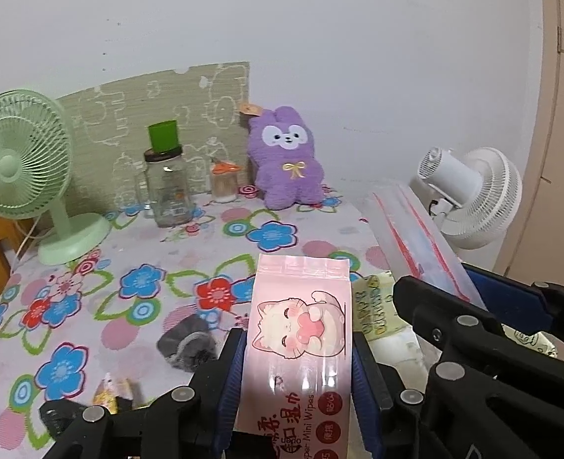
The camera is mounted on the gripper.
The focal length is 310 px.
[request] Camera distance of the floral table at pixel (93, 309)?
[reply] Approx. 0.355 meters
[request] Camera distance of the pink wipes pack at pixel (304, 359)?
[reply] Approx. 0.101 meters
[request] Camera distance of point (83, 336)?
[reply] Approx. 0.312 meters
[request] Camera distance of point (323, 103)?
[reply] Approx. 0.659 meters
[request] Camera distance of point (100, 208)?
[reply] Approx. 0.615 meters
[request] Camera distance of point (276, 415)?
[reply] Approx. 0.091 meters
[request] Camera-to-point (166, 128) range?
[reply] Approx. 0.471 meters
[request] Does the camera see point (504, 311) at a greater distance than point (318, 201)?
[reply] Nope
